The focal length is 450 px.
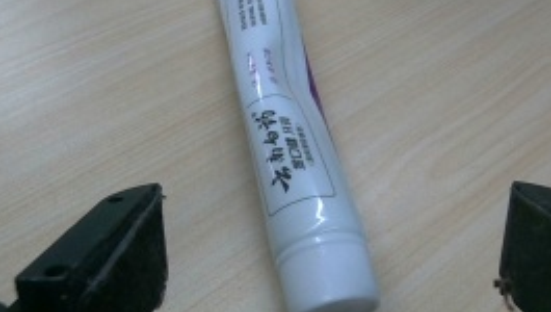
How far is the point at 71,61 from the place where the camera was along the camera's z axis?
21.2 centimetres

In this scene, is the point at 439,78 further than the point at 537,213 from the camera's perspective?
Yes

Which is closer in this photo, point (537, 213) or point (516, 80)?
point (537, 213)

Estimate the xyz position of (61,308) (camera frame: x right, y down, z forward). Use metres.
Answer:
(-0.029, 0.021, 0.063)

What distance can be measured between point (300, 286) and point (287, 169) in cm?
3.6

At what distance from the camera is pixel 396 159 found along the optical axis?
0.599 feet

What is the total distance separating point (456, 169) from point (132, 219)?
0.139 meters

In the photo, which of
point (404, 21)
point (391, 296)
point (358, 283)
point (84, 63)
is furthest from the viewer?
point (404, 21)

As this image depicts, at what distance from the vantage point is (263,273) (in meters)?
0.150

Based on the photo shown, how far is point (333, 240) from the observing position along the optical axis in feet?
0.423

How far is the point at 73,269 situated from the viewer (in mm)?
65

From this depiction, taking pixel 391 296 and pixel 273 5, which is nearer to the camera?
pixel 391 296

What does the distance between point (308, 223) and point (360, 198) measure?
0.147 ft

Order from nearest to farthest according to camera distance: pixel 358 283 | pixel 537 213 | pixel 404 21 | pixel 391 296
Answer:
pixel 537 213, pixel 358 283, pixel 391 296, pixel 404 21

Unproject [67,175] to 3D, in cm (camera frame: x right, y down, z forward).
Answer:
(-7.7, 0.8, 17.2)

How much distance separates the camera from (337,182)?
14.2 cm

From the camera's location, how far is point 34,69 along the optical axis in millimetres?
208

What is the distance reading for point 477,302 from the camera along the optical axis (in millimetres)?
145

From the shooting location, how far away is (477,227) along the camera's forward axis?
163 mm

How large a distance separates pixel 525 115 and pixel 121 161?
6.91 inches

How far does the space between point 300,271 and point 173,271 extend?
4.7cm

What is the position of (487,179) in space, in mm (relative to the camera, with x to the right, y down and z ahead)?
(85, 10, 177)

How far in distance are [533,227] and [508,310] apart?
0.261ft
